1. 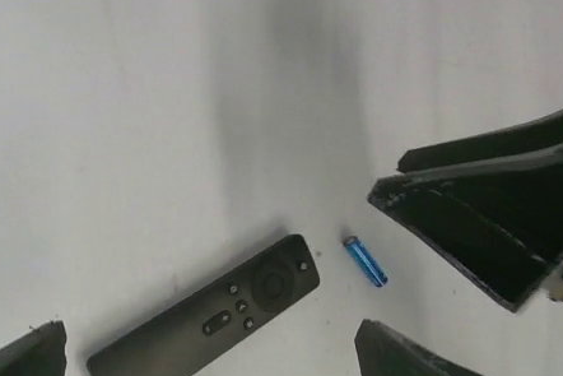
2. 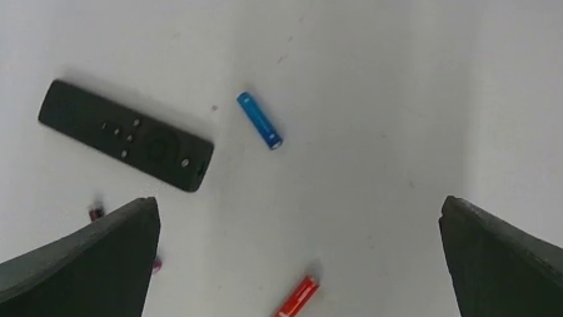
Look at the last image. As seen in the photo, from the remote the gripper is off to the right.
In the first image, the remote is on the left.
